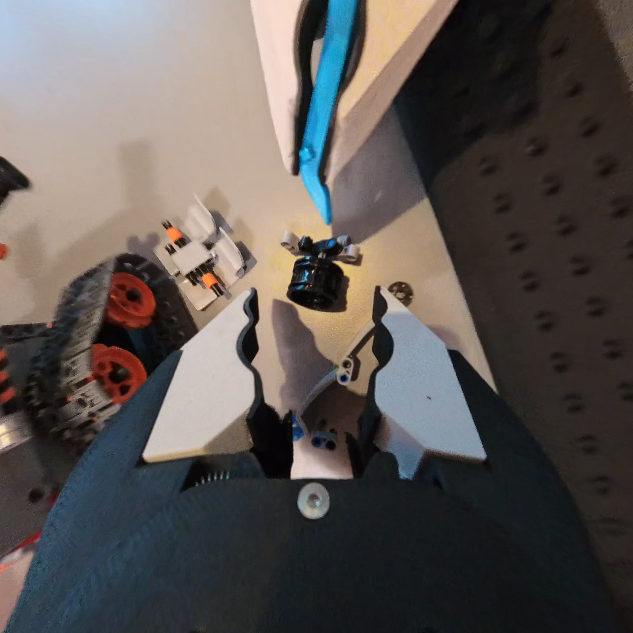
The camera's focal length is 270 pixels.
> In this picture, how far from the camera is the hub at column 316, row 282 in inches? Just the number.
5.8
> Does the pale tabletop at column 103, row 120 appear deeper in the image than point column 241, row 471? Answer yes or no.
yes
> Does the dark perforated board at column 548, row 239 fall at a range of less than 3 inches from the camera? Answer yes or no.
no
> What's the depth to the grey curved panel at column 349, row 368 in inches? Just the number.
5.9
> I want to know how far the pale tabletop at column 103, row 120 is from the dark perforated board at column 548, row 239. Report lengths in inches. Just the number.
11.8
